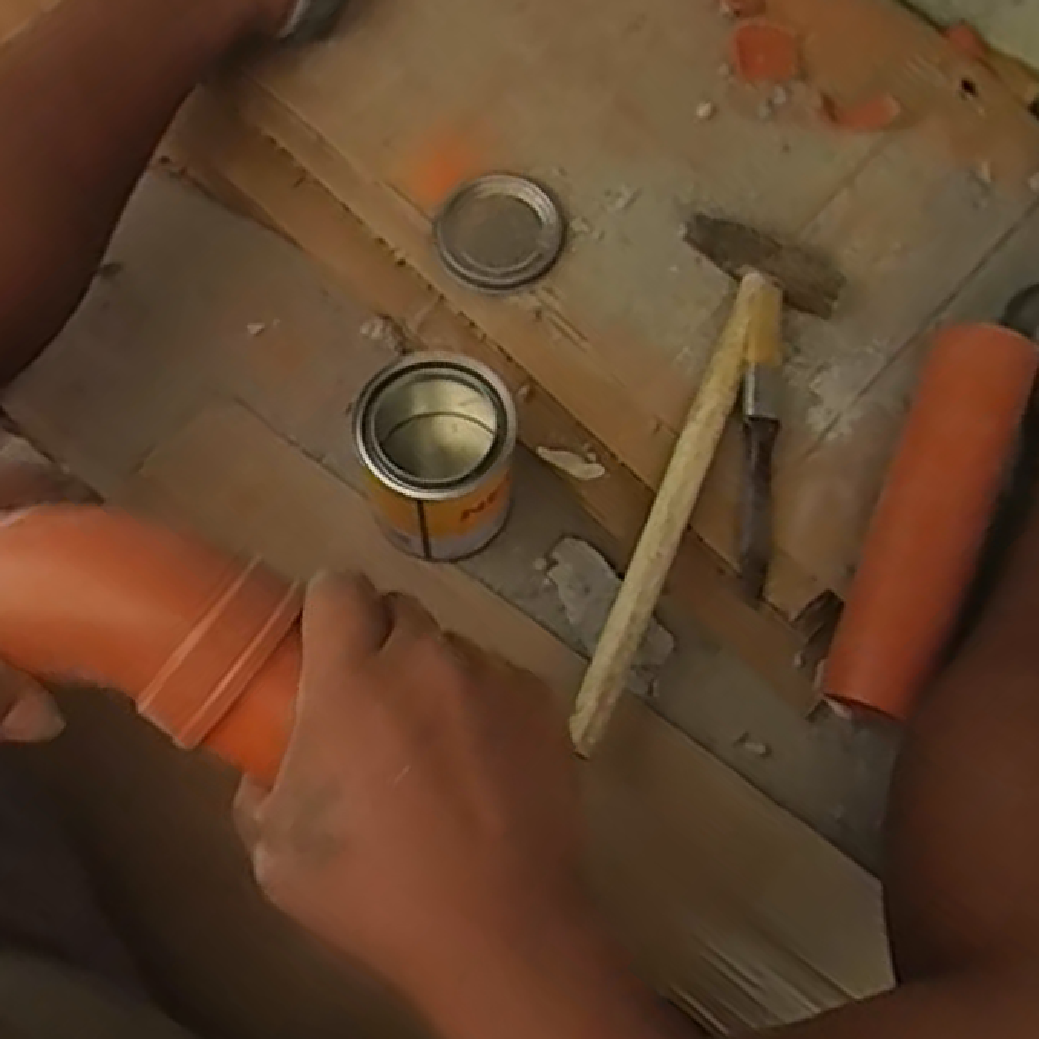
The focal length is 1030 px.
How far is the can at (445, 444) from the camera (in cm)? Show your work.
Edges: (434, 350), (434, 562)
True size across the line of sight ≈ 11.8 cm
Size in the image = 562 - 350 = 212 px
Distance = focal length * true size / size in the image = 1030 * 11.8 / 212 = 57.3 cm
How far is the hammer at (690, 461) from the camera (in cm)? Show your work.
Edges: (717, 216), (591, 755)
True size across the line of sight ≈ 29.9 cm
Size in the image = sqrt((717 - 591)^2 + (755 - 216)^2) = 554 px
Distance = focal length * true size / size in the image = 1030 * 29.9 / 554 = 55.6 cm
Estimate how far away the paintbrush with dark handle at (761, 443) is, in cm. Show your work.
Edges: (763, 282), (757, 603)
True size across the line of sight ≈ 18.2 cm
Size in the image = sqrt((763 - 757)^2 + (603 - 282)^2) = 321 px
Distance = focal length * true size / size in the image = 1030 * 18.2 / 321 = 58.4 cm
